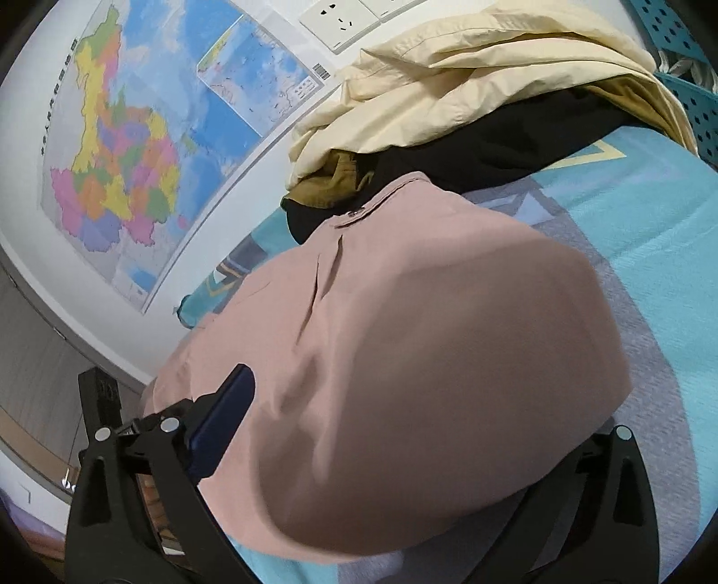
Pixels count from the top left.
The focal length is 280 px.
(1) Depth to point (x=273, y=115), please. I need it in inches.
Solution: It's 14.6 in away.
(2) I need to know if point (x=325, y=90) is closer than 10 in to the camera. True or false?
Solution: False.
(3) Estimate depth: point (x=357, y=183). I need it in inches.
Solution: 10.5 in.
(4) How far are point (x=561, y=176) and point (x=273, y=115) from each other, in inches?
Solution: Approximately 16.3 in.
